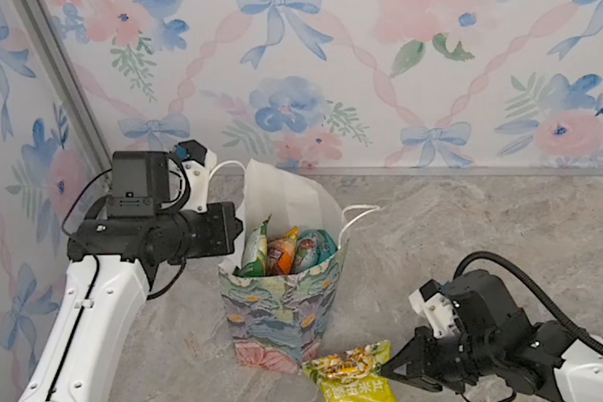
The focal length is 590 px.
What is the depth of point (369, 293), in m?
1.047
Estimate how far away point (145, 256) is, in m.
0.569
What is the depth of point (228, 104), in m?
1.142
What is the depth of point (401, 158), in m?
1.249
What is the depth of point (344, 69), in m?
1.080
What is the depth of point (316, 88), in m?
1.120
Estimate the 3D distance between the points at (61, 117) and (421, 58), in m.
0.679
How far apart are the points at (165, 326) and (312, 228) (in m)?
0.309
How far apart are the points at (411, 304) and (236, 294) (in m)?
0.239
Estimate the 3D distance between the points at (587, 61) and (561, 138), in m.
0.187
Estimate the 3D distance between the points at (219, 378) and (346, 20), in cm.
63.8
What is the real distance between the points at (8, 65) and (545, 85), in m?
0.928
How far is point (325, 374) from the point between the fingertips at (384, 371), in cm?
8.1
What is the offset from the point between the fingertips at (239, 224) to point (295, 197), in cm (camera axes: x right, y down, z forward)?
7.4, -4.1, 5.5
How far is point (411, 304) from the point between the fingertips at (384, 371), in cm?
10.3
